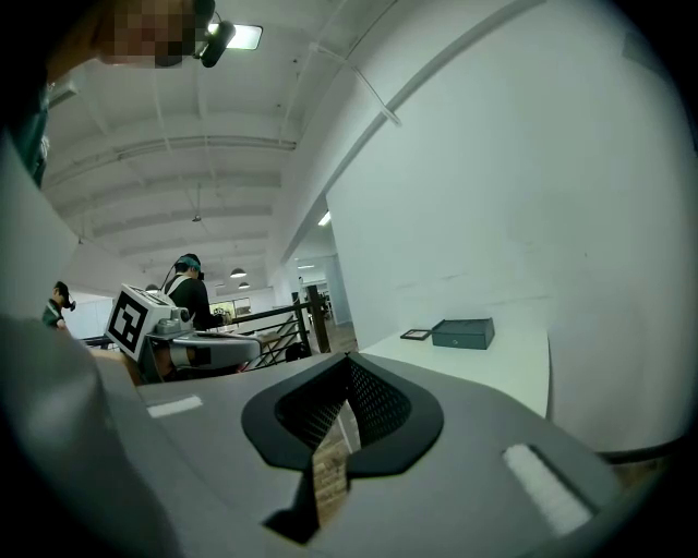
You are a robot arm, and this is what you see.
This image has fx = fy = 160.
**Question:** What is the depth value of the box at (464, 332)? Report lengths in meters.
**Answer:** 0.55 metres

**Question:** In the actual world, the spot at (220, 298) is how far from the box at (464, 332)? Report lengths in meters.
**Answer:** 5.80 metres

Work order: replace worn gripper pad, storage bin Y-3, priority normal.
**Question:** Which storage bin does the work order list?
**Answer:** Bin Y-3

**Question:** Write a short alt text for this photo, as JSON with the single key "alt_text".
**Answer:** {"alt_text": "Fisheye view from a gripper in a white room with a beamed ceiling, with people wearing headgear on the left and a small table against the wall."}

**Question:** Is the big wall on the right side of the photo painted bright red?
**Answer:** No, that wall is a plain whitish colour.

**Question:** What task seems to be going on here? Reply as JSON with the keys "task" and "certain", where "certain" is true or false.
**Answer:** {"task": "people seem to be using hand-held grippers, perhaps to record handling of objects on tables", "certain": false}

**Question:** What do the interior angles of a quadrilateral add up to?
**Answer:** The interior angles of a quadrilateral add up to 360 degrees.

